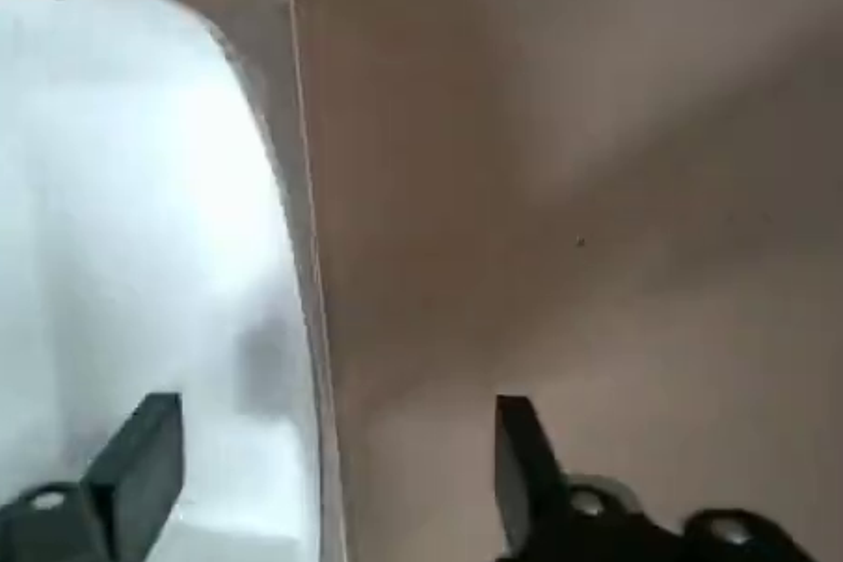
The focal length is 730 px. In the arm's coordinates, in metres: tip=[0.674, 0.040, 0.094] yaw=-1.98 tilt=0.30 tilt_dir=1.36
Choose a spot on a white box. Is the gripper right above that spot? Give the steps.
White box: pixel (62, 235)
Going straight down, the gripper lands at: (441, 286)
Error right in the image ≈ -0.064 m
Error up in the image ≈ 0.039 m
Image right, in the arm's axes = (cos(yaw), sin(yaw)) = (cos(-1.98), sin(-1.98)) = (-0.398, -0.917)
Image up, in the arm's axes = (-sin(yaw), cos(yaw)) = (0.917, -0.398)
Move = error right · image right + error up · image up = -0.064 · (-0.398, -0.917) + 0.039 · (0.917, -0.398) = (0.061, 0.043) m
Goal = tip + move = (0.674, 0.040) + (0.061, 0.043) = (0.735, 0.083) m
Length of the move = √(0.061² + 0.043²) = 0.075 m
Lined up (within 0.02 m)? 0.075 ≥ 0.02, so no
